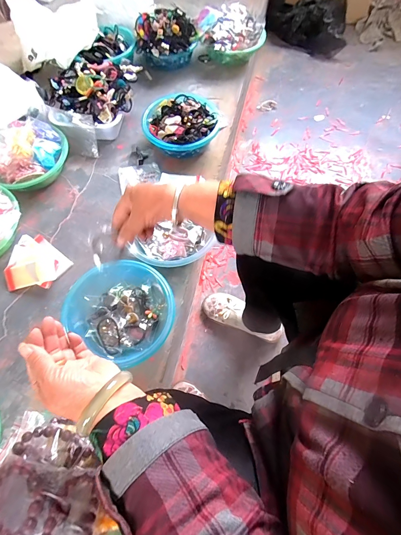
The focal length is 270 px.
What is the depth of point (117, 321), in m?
0.57
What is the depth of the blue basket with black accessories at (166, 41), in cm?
95.6
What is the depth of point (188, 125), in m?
0.79
